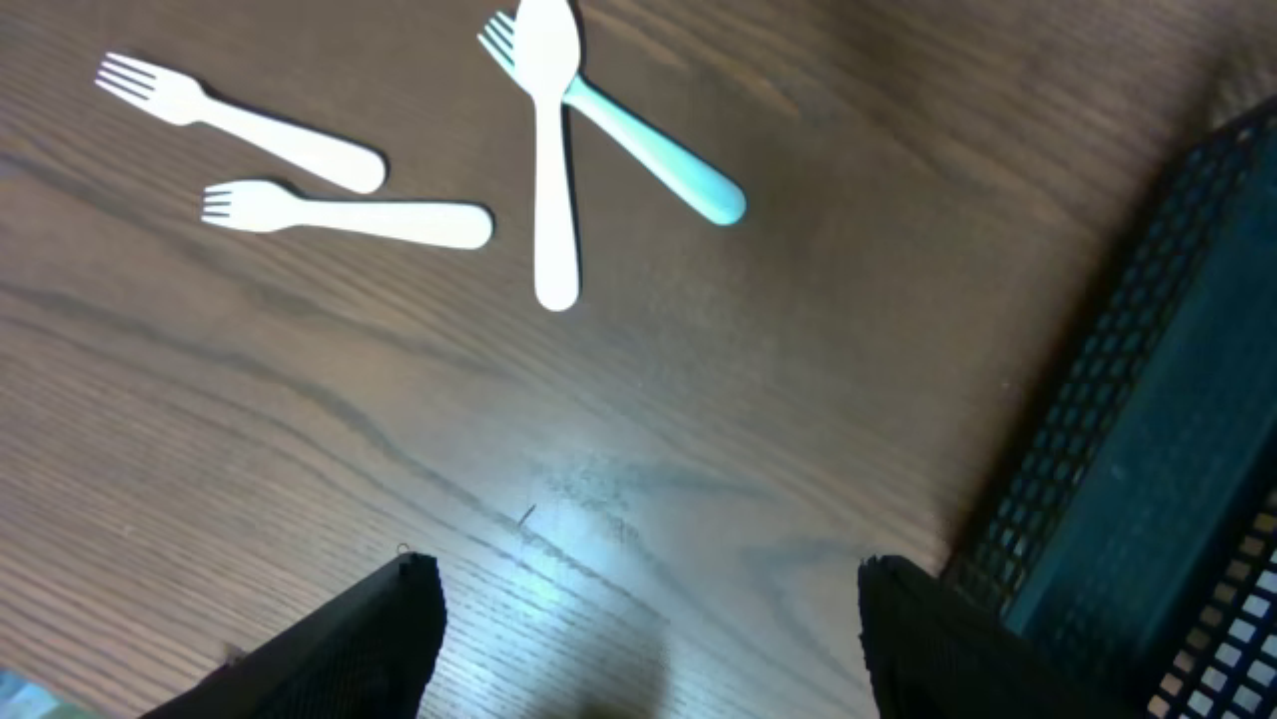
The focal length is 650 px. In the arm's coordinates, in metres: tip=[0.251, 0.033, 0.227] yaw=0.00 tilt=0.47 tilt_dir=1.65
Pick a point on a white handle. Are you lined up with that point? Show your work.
White handle: pixel (334, 158)
Where the gripper would land: (659, 434)
Error right in the picture ≈ -0.173 m
Error up in the picture ≈ 0.144 m
Picture right, in the arm's axes = (cos(yaw), sin(yaw)) = (cos(0.00), sin(0.00)) = (1.000, 0.000)
Picture up, in the arm's axes = (-sin(yaw), cos(yaw)) = (0.000, 1.000)
Move = error right · picture right + error up · picture up = -0.173 · (1.000, 0.000) + 0.144 · (0.000, 1.000) = (-0.173, 0.144) m
New position = tip + move = (0.251, 0.033) + (-0.173, 0.144) = (0.078, 0.177) m
Distance to move = √((-0.173)² + 0.144²) = 0.225 m
Lined up (within 0.02 m)? 0.225 ≥ 0.02, so no
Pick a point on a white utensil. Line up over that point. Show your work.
White utensil: pixel (166, 92)
Where the gripper would land: (659, 434)
Error right in the picture ≈ -0.268 m
Error up in the picture ≈ 0.181 m
Picture right, in the arm's axes = (cos(yaw), sin(yaw)) = (cos(0.00), sin(0.00)) = (1.000, 0.000)
Picture up, in the arm's axes = (-sin(yaw), cos(yaw)) = (0.000, 1.000)
Move = error right · picture right + error up · picture up = -0.268 · (1.000, 0.000) + 0.181 · (0.000, 1.000) = (-0.268, 0.181) m
New position = tip + move = (0.251, 0.033) + (-0.268, 0.181) = (-0.017, 0.214) m
Distance to move = √((-0.268)² + 0.181²) = 0.323 m
Lined up already (within 0.02 m)? 0.323 ≥ 0.02, so no
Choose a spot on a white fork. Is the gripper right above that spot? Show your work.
White fork: pixel (250, 206)
Where the gripper would land: (659, 434)
Error right in the picture ≈ -0.220 m
Error up in the picture ≈ 0.119 m
Picture right, in the arm's axes = (cos(yaw), sin(yaw)) = (cos(0.00), sin(0.00)) = (1.000, 0.000)
Picture up, in the arm's axes = (-sin(yaw), cos(yaw)) = (0.000, 1.000)
Move = error right · picture right + error up · picture up = -0.220 · (1.000, 0.000) + 0.119 · (0.000, 1.000) = (-0.220, 0.119) m
New position = tip + move = (0.251, 0.033) + (-0.220, 0.119) = (0.031, 0.152) m
Distance to move = √((-0.220)² + 0.119²) = 0.250 m
Lined up (within 0.02 m)? 0.250 ≥ 0.02, so no
